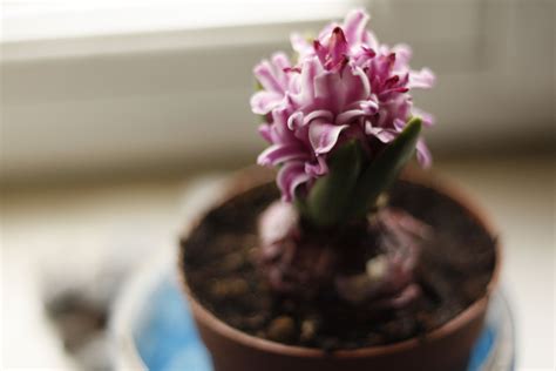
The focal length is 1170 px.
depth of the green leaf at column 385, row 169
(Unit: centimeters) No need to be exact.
41 cm

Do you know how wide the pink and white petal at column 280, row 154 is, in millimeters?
6 mm

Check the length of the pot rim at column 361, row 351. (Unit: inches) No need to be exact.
5 in

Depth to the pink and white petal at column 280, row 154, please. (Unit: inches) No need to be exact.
16 in

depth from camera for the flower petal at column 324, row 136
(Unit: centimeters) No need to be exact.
39 cm

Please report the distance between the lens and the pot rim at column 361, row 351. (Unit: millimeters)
420 mm

